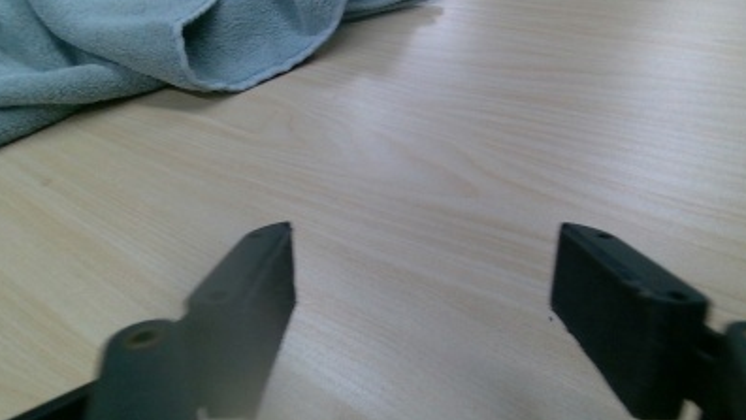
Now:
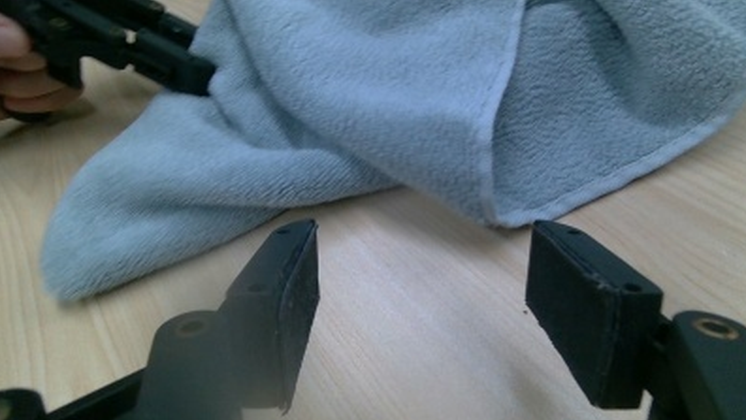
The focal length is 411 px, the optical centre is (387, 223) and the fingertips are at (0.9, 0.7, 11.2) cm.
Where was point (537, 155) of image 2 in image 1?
[241, 59]
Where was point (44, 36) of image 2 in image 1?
out of view
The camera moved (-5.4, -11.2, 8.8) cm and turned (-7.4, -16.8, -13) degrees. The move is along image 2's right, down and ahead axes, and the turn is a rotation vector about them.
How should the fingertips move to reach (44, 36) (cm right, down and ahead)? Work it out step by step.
Match in image 1: out of view, so can't triangulate
Estimated depth ≈ 20.6 cm
Right of the camera ≈ -17.4 cm
Down from the camera ≈ -9.5 cm
From the fingertips = (right, down, depth) - fingertips = (-17.4, -9.5, 20.6) - (0.9, 0.7, 11.2) = (-18.3, -10.2, 9.4) cm
Between the fingers? no
